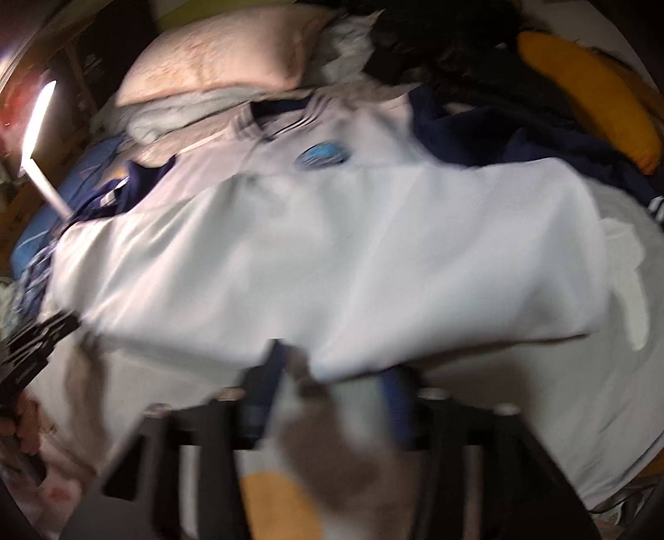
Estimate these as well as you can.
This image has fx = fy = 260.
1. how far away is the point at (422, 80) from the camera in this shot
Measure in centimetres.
41.1
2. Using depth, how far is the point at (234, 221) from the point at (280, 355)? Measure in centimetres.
11.9
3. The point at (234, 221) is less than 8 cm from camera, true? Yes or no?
no
